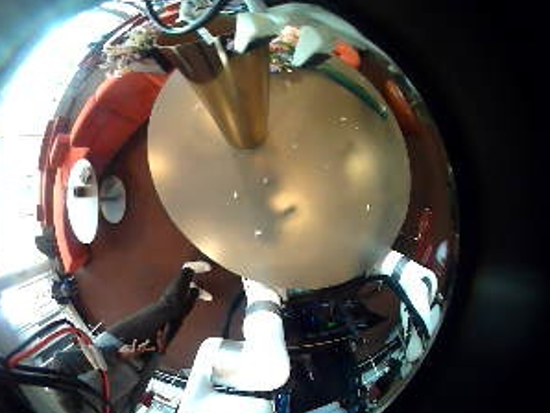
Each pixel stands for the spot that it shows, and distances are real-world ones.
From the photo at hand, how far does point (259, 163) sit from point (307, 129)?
6.12 inches

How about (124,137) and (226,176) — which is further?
(124,137)

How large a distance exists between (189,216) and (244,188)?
166mm

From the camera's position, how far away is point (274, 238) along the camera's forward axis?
1.145 ft

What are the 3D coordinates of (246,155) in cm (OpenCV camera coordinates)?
(-6.2, -12.6, 33.4)

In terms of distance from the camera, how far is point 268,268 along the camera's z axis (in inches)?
13.83

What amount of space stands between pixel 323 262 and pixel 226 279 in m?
1.09

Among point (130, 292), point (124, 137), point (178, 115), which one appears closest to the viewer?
point (178, 115)

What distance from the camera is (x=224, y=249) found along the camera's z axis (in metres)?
0.33

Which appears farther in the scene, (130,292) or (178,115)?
(130,292)

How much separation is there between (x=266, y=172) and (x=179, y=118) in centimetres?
29.5

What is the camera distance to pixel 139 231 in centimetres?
96.1

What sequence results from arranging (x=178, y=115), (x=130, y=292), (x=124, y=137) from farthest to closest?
1. (x=130, y=292)
2. (x=124, y=137)
3. (x=178, y=115)

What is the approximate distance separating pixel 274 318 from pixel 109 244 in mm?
2171

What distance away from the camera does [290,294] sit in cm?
44.3

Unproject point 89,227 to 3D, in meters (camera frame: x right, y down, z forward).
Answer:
(-1.600, 0.114, 0.457)

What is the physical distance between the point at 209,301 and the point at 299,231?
1361 millimetres

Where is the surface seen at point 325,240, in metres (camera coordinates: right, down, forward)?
(0.135, 0.082, 0.367)

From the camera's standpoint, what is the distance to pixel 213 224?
1.071 feet

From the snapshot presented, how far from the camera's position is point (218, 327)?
111.5 cm

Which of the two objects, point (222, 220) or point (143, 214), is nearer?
point (222, 220)

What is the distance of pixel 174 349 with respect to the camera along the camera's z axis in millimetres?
992

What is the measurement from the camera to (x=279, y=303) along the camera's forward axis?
337mm
